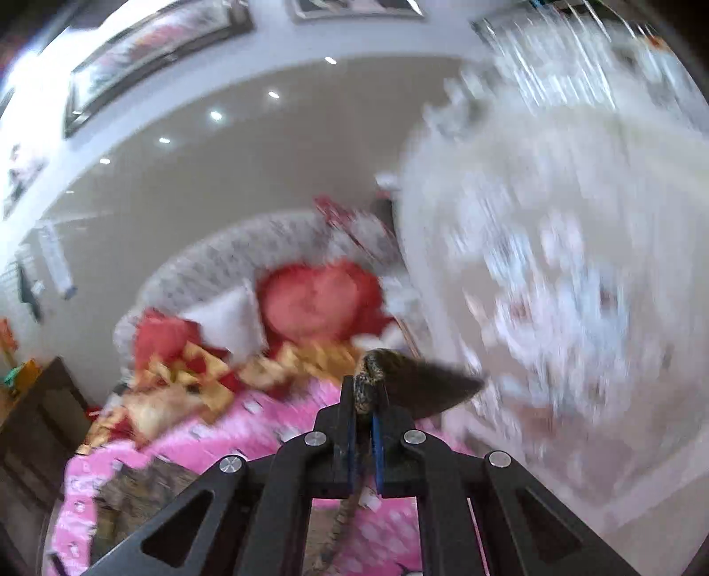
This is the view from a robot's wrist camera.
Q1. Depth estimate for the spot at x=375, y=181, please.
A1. About 1307 mm from the camera.

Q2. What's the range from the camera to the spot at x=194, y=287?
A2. Around 926 mm.

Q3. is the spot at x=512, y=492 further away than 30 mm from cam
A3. Yes

